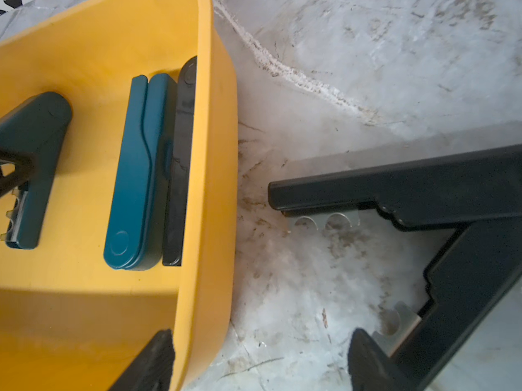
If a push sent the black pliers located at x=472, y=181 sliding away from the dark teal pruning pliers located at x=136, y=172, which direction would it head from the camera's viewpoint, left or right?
Right
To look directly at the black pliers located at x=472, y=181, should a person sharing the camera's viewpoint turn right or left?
Right
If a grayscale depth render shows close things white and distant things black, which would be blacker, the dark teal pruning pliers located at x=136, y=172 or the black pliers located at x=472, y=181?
The dark teal pruning pliers
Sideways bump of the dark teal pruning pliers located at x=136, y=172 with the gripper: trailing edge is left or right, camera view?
Right
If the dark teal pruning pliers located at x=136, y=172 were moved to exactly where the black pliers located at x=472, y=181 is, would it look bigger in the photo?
Yes
